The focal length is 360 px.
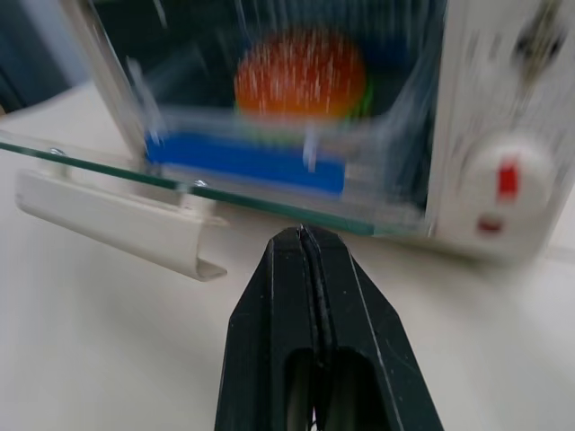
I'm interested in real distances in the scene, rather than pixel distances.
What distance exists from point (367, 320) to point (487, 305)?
188 millimetres

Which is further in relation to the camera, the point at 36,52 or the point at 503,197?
the point at 36,52

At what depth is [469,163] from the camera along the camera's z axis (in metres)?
0.173

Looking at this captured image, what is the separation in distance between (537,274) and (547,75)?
13.4 centimetres

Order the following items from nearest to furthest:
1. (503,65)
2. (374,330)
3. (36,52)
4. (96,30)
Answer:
(374,330)
(503,65)
(96,30)
(36,52)

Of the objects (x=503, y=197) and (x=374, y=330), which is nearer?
(x=374, y=330)

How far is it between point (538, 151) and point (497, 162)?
16 millimetres

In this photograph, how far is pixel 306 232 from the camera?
0.272 ft

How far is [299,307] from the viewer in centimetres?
6.3

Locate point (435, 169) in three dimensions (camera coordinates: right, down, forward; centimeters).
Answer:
(8.0, -2.4, 18.5)

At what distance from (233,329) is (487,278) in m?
0.214

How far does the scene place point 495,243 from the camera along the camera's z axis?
185mm

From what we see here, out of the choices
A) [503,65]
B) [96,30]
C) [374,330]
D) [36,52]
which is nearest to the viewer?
[374,330]

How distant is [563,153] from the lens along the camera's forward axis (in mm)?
151

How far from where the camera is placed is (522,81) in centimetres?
14.3

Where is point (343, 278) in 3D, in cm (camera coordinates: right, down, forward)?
(1.2, 1.3, 6.9)

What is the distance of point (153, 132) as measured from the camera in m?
0.294

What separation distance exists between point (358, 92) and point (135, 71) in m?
0.173

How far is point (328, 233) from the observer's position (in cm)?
8.2

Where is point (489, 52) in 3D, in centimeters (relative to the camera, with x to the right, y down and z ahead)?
(8.4, -6.6, 14.3)

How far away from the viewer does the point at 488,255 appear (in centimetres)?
19.4

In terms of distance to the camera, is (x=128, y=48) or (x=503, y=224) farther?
(x=128, y=48)
